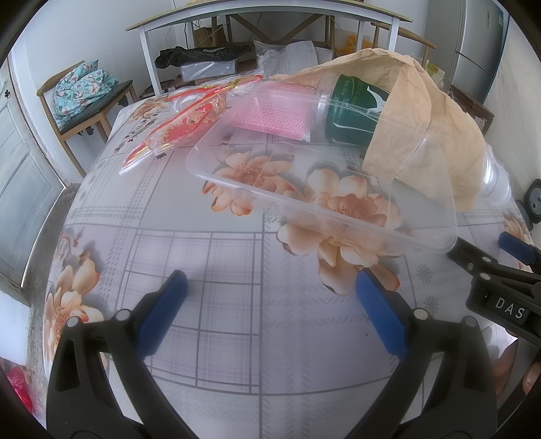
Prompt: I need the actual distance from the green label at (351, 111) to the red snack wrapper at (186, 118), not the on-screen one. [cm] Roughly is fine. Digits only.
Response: 14

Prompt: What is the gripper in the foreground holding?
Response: Nothing; its jaws are empty.

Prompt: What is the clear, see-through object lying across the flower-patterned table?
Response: It is a transparent, open plastic container.

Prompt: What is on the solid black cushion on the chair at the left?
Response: The cushion isn't solid black; it's patterned teal.

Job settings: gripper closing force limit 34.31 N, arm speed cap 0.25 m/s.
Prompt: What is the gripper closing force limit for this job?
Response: The gripper closing force limit is 34.31 N.

